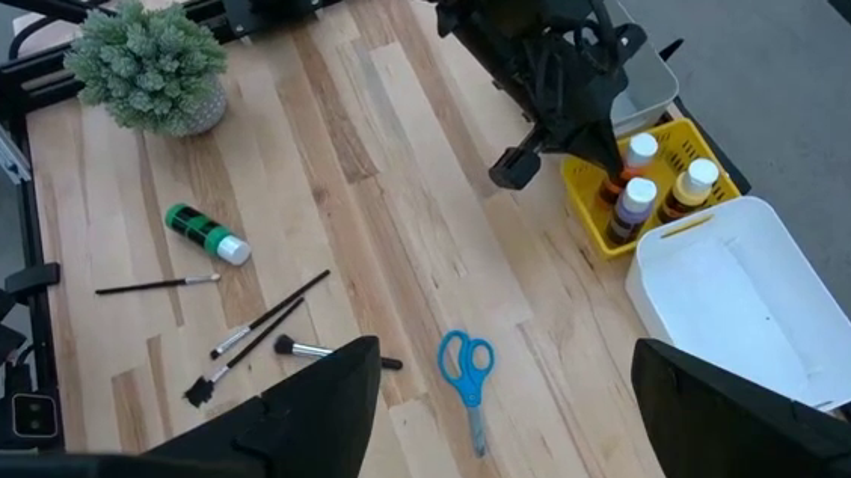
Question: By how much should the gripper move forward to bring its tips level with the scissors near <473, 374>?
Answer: 32.9 cm

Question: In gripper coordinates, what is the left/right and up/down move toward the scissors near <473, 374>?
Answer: left by 0.1 cm, then down by 21.3 cm

